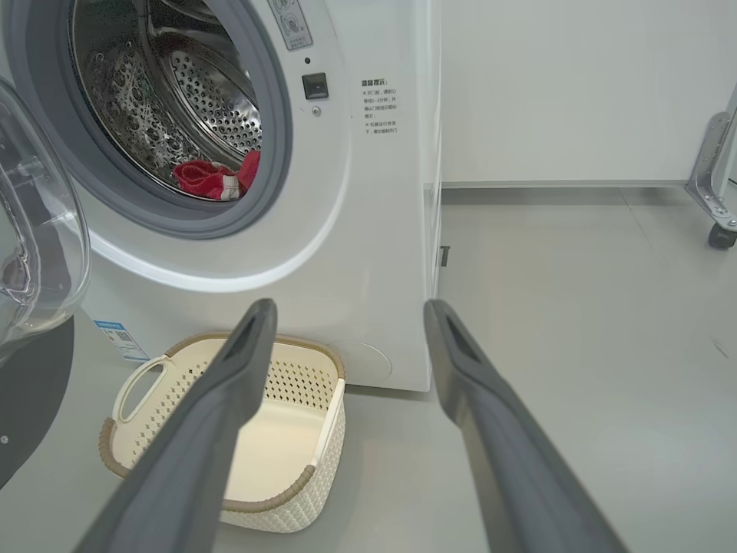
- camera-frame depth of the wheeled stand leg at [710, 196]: 83.5 cm
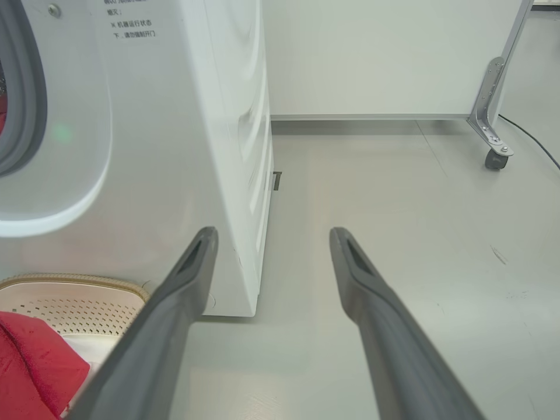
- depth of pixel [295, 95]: 78.8 cm
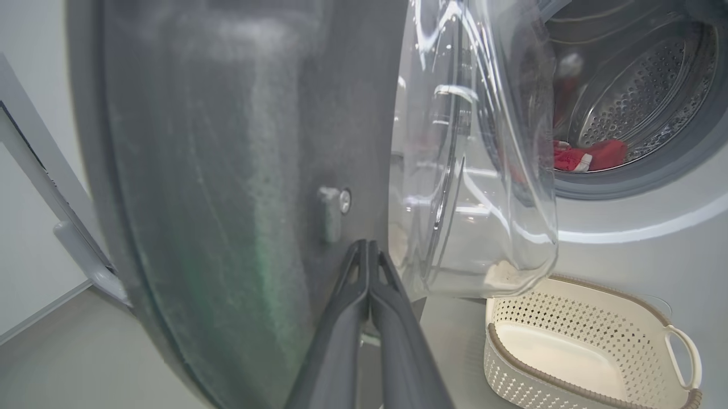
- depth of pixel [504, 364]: 37.0 cm
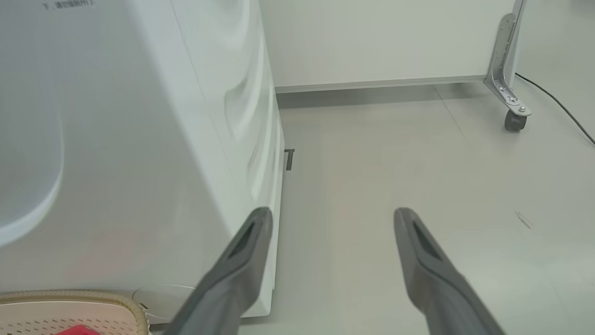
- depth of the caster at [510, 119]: 70.1 cm
